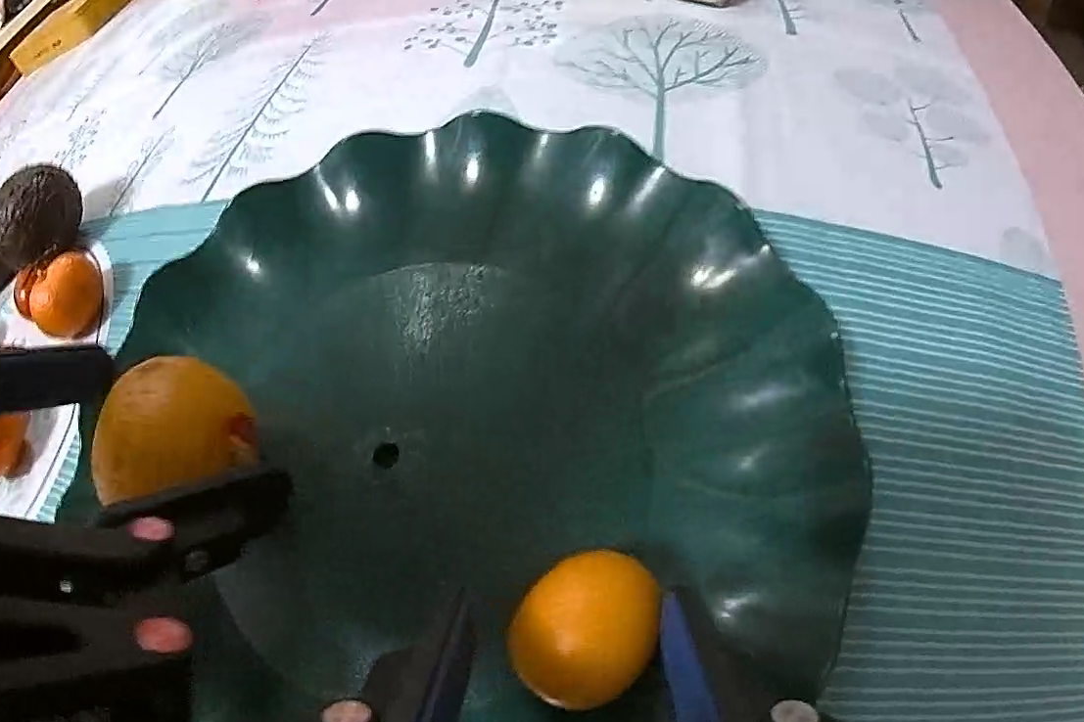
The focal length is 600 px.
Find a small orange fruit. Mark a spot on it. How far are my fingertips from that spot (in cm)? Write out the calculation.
Where the fingertips would meet: pixel (572, 610), depth ~ 12.9 cm
Small orange fruit: pixel (584, 631), depth ~ 11.5 cm
Forward = object depth - fingertip depth = 11.5 - 12.9 = -1.4 cm
Right of the fingertips ~ 0.2 cm
Down from the fingertips ~ 0.0 cm
Total distance = sqrt(forward**2 + right**2 + down**2) = sqrt((-1.4)**2 + 0.2**2 + 0.0**2) = 1.4 cm
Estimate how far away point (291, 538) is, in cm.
15.6
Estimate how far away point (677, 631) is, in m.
0.104
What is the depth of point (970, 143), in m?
0.204
